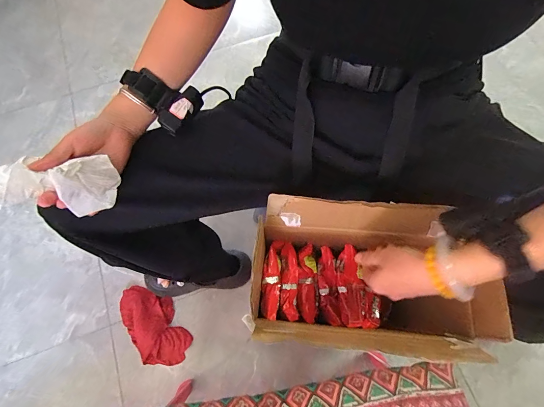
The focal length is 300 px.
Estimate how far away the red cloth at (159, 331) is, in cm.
78.0
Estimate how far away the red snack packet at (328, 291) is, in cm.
56.0
